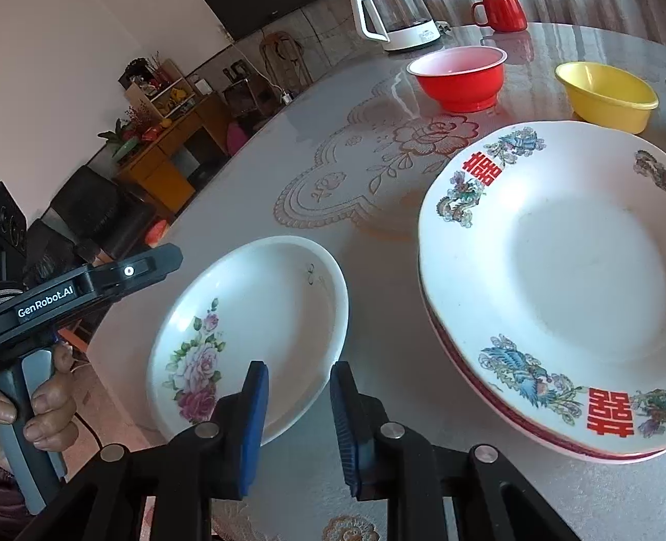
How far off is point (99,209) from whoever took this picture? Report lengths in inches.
About 79.4 in from the camera.
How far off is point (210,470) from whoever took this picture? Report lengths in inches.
About 2.4 in from the camera.
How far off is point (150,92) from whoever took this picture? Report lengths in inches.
About 90.0 in from the camera.
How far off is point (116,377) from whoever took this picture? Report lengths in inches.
About 9.6 in from the camera.
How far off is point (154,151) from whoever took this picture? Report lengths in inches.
About 85.3 in from the camera.
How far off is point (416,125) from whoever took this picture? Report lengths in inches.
About 11.7 in from the camera.
